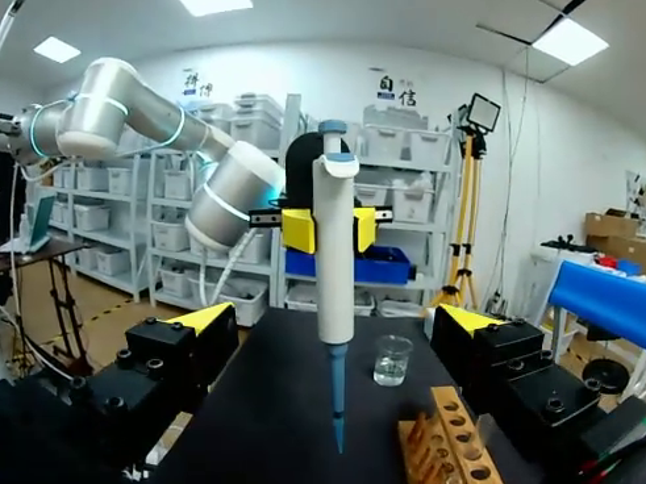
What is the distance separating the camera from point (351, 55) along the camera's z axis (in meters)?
2.167

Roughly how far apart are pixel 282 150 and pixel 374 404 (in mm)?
1710

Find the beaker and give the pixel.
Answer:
(392, 361)

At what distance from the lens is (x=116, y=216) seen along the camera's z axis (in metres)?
2.537

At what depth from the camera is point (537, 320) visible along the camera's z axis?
33.2cm

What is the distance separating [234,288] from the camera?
212.9 centimetres

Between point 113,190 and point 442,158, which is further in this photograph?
point 113,190

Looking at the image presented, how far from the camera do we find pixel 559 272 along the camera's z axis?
1.037 ft

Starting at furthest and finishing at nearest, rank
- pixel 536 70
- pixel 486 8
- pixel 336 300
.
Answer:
1. pixel 536 70
2. pixel 486 8
3. pixel 336 300

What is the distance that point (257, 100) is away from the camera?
1784 mm

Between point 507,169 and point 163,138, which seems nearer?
point 163,138

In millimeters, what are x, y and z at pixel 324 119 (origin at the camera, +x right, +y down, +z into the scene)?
(4, -1081, 2282)

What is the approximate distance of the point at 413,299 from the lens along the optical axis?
235.1 centimetres

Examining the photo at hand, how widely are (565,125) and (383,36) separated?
2.315 metres

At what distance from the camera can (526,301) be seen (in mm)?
2261

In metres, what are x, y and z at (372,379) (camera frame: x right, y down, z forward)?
(0.091, 0.265, 0.479)

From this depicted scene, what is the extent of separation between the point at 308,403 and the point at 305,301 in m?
1.642

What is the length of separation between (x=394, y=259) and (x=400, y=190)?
2.081 feet
